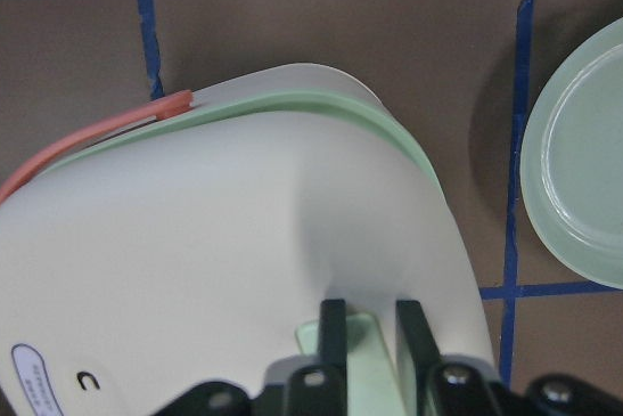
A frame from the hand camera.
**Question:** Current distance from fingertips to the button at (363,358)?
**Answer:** approximately 3.7 cm

